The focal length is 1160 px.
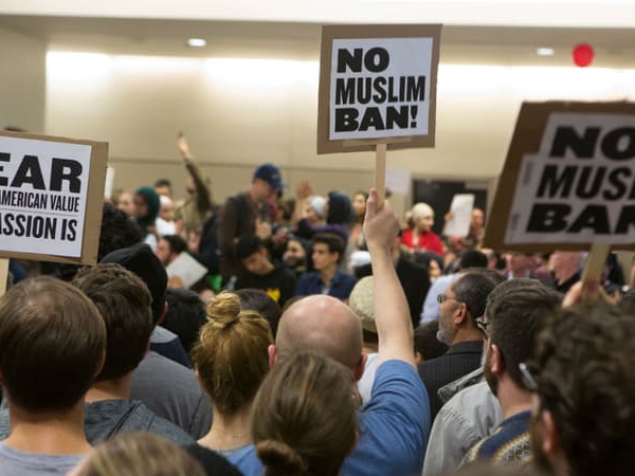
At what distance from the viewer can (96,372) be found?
2.59m

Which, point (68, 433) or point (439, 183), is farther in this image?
point (439, 183)

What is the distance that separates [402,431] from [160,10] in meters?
11.1

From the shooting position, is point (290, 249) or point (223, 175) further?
point (223, 175)

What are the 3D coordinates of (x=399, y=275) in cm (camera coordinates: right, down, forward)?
(56, 26, 789)

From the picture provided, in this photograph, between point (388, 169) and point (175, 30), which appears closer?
point (388, 169)

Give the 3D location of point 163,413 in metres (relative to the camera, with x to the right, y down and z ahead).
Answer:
(-0.47, 0.54, 3.56)

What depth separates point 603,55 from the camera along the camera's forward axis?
48.6ft

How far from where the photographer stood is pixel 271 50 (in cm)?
1602

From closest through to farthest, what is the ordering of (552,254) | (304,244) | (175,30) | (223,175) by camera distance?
(552,254) → (304,244) → (175,30) → (223,175)

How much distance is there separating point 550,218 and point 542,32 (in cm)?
1113

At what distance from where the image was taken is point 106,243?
4.93m

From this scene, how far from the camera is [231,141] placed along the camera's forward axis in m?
17.5

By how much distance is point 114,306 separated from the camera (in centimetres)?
311

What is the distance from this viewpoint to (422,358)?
5.34 meters

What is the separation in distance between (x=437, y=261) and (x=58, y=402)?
322 inches

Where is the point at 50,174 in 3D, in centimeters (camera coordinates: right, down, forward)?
(-89, -21, 383)

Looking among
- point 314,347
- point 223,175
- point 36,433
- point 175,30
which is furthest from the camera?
point 223,175

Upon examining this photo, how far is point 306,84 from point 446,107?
2112 mm

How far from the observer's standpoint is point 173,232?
38.7 feet

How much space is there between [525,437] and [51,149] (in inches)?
76.3

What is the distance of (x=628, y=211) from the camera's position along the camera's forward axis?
256 cm

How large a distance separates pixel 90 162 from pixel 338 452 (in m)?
1.88
